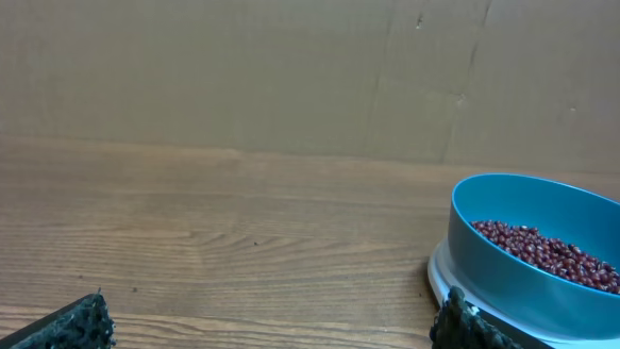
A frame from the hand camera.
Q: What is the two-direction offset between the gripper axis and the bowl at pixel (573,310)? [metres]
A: right by 0.194; down by 0.097
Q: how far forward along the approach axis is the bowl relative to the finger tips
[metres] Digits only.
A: 0.099
